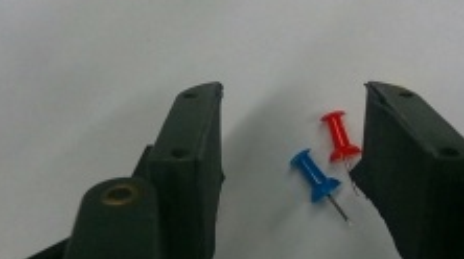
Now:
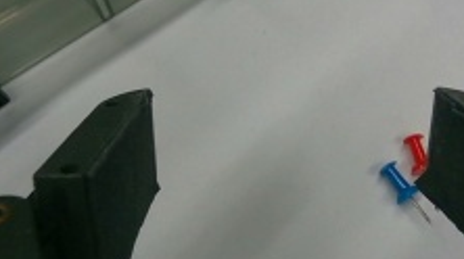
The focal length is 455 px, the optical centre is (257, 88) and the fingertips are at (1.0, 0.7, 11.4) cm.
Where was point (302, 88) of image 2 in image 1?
[193, 55]
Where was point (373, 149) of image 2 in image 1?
[285, 131]
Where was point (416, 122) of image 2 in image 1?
[335, 94]
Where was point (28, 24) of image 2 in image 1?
out of view
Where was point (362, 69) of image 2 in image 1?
[271, 26]
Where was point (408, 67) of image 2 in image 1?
[327, 20]
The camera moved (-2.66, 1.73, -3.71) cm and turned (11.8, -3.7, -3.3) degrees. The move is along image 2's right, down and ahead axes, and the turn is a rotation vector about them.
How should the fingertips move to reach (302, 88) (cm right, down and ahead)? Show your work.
Match in image 1: (193, 55)
Lens distortion: small
With the camera's turn undone = (193, 55) rotated by (-11.8, 3.7, 3.3) degrees = (222, 146)
Disparity in x = 222 - 302 = -80 px
Pixels from centre = 222 - 257 = -35 px
Depth = (focal length × move right - pixels from centre × move ahead) / disparity = (455 × (-2.66) - (-35) × (-3.71)) / (-80) = (-1210.3 - 129.85) / (-80) = -1340.15 / (-80) = 16.8 cm
Right of the camera = (x - centre x) × depth / focal length = (302 - 257) × 16.8 / 455 = 1.7 cm
Down from the camera = (y - centre y) × depth / focal length = (88 - 88) × 16.8 / 455 = 0.0 cm
From the fingertips = (right, down, depth) - fingertips = (1.7, 0.0, 16.8) - (1.0, 0.7, 11.4) = (0.7, -0.7, 5.4) cm
Between the fingers? no
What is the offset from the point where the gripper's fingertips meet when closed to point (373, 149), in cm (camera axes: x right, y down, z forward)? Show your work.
Match in image 1: (285, 131)
Lens distortion: small
With the camera's turn undone = (285, 131) rotated by (-11.8, 3.7, 3.3) degrees = (311, 232)
Disparity in y = 232 - 149 = 83 px
Pixels from centre = 232 - 88 = 144 px
Depth = (focal length × move down - pixels from centre × move ahead) / disparity = (455 × 1.73 - 144 × (-3.71)) / 83 = (787.15 - (-534.24)) / 83 = 1321.39 / 83 = 15.9 cm
Right of the camera = (x - centre x) × depth / focal length = (373 - 257) × 15.9 / 455 = 4.1 cm
Down from the camera = (y - centre y) × depth / focal length = (149 - 88) × 15.9 / 455 = 2.1 cm
From the fingertips = (right, down, depth) - fingertips = (4.1, 2.1, 15.9) - (1.0, 0.7, 11.4) = (3.1, 1.4, 4.5) cm
Between the fingers? no
